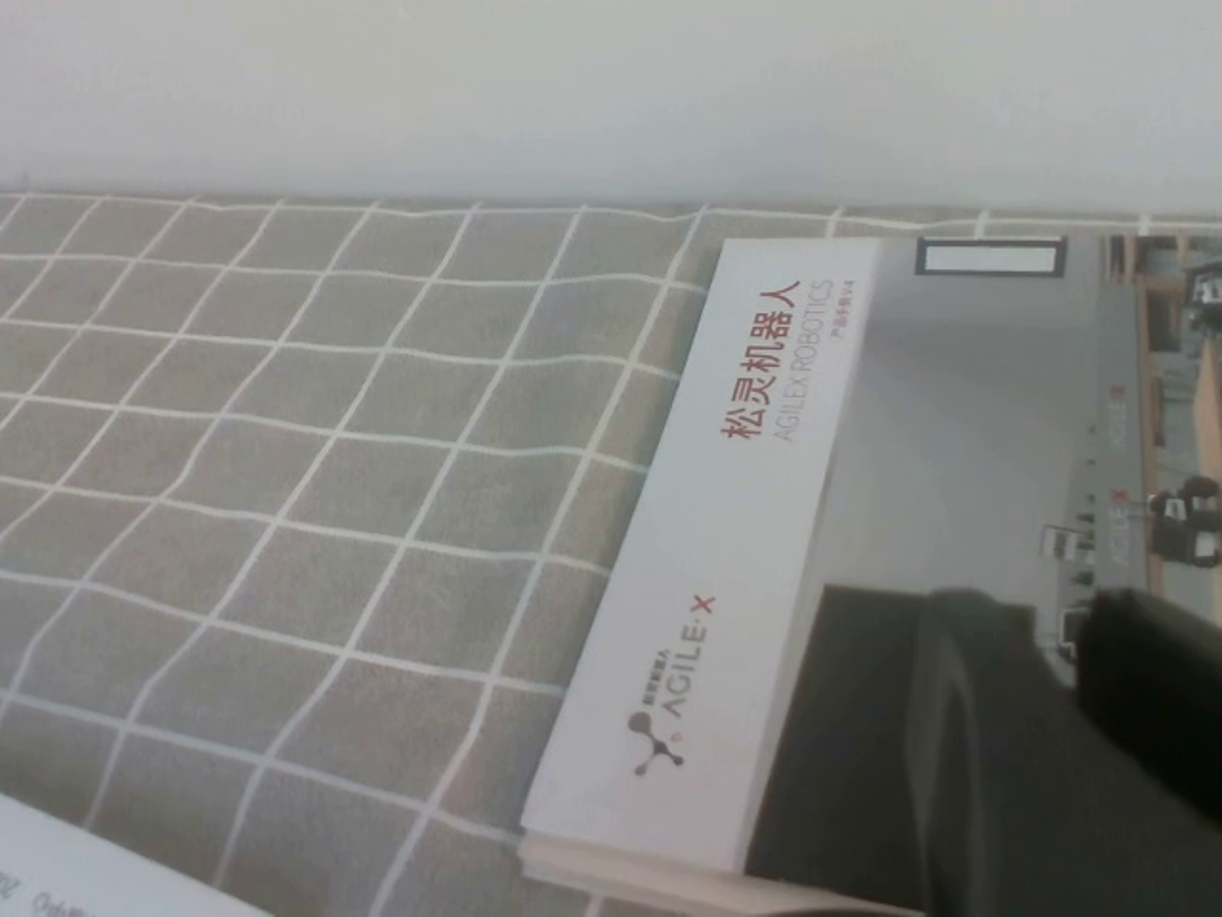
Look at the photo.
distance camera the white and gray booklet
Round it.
13 inches
